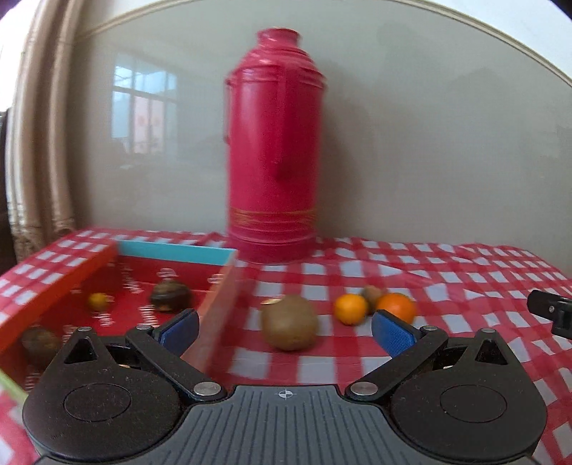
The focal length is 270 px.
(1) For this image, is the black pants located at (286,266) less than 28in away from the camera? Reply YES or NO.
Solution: Can't see any black pants.
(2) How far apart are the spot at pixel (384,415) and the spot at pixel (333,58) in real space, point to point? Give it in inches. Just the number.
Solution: 21.3
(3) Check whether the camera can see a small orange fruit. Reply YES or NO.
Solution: YES.
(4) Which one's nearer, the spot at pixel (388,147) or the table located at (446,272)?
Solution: table located at (446,272)
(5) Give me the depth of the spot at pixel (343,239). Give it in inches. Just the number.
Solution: 19.3
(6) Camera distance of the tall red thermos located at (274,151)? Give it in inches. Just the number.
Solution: 13.0
